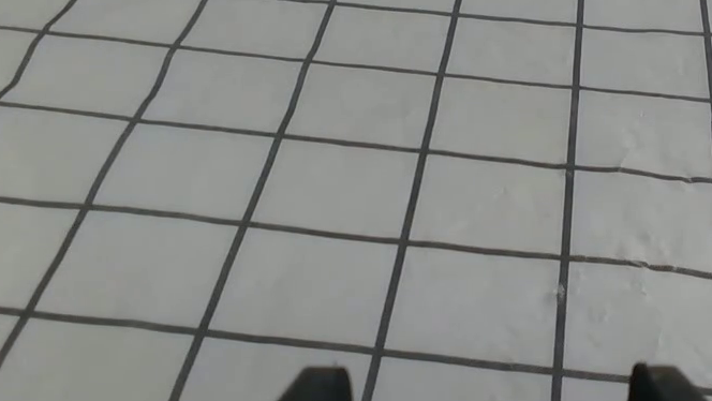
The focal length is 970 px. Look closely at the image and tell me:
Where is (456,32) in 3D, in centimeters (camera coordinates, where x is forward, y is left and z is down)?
(37.6, -3.9, -6.6)

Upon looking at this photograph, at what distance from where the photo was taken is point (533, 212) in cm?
30.3

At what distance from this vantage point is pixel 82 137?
340 mm

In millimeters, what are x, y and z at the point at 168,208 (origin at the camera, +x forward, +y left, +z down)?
(315, 59, 2)

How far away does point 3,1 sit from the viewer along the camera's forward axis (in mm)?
401

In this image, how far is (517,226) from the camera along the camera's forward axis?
299mm

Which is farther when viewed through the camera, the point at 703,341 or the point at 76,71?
the point at 76,71

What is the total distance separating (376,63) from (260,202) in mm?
80

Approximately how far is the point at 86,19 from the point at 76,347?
0.523ft

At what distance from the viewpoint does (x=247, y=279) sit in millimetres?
293

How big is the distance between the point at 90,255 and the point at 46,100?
0.078 metres

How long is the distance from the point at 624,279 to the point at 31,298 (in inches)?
6.83

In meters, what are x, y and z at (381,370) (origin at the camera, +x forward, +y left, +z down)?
(0.267, -0.007, 0.047)

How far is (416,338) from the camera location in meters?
0.273

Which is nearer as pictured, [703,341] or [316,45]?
[703,341]

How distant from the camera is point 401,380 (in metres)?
0.264

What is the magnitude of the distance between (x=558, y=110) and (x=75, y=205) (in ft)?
0.540

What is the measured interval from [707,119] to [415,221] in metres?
0.114

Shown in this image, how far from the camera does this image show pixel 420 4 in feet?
1.281

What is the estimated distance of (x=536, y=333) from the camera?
0.270 m
